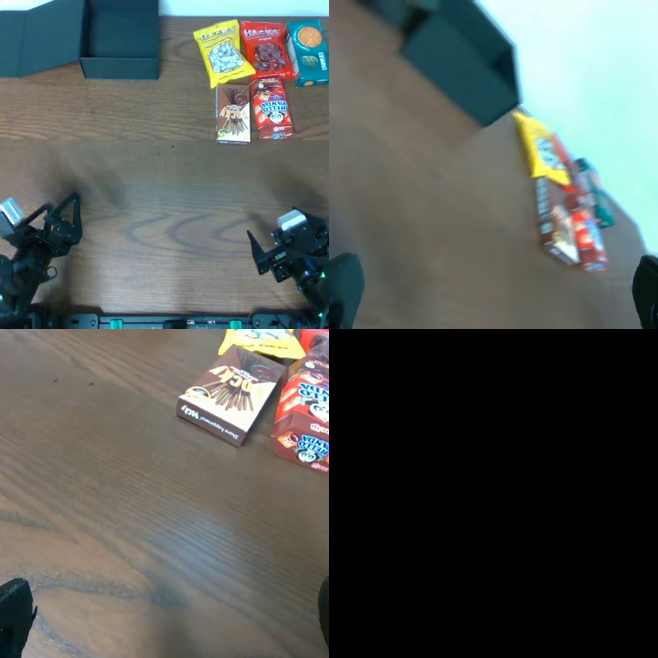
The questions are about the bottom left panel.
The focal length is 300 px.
Prompt: What move in the gripper's own frame would carry the fingertips to the brown box seen at (233, 392) (mm)? Return JSON. Positive means right and up and forward.
Response: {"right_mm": 63, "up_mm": 38, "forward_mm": 250}

Prompt: What move in the gripper's own frame would carry the fingertips to the red panda box seen at (315, 411) (mm)? Return JSON. Positive means right and up and forward.
Response: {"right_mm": 137, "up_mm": 24, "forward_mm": 218}

